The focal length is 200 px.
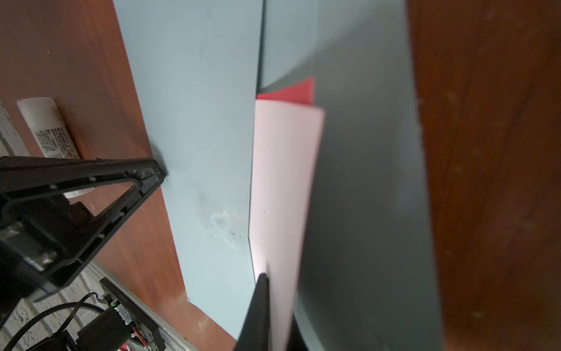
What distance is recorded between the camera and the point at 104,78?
0.14 metres

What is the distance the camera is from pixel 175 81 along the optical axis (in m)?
0.10

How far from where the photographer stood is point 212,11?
74mm

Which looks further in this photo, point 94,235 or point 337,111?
point 94,235

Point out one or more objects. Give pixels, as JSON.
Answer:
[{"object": "letter", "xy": [285, 182]}]

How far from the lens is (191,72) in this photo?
0.09m

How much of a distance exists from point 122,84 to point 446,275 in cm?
18.3

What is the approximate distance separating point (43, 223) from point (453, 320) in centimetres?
18.6

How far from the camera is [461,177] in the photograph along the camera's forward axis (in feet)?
0.17

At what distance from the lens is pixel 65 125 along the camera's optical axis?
0.21 meters

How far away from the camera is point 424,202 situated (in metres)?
0.06

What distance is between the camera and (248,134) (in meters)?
0.08

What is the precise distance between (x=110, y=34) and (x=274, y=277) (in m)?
0.15

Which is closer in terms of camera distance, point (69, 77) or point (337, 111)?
point (337, 111)

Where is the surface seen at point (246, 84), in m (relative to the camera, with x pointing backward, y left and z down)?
(-0.077, 0.009, -0.032)

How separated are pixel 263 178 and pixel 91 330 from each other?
41.2 centimetres

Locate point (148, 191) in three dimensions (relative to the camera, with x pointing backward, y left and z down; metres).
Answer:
(-0.126, 0.077, 0.012)

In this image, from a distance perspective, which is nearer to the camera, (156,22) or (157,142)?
(156,22)
